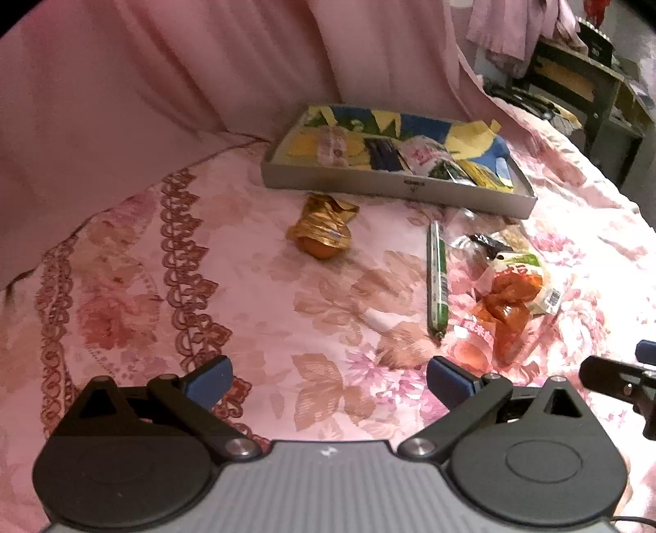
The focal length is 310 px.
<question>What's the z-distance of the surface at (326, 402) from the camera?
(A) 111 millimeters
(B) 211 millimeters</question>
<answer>(B)</answer>
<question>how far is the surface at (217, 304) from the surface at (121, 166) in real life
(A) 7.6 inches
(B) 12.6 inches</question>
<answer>(B)</answer>
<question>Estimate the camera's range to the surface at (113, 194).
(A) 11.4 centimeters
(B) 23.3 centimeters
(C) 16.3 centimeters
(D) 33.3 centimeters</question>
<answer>(D)</answer>
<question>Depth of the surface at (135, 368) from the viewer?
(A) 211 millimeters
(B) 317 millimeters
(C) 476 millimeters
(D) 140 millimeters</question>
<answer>(A)</answer>
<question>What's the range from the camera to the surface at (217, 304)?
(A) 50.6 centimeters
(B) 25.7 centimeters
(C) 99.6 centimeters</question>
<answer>(B)</answer>
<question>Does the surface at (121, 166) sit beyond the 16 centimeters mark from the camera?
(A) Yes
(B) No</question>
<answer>(A)</answer>
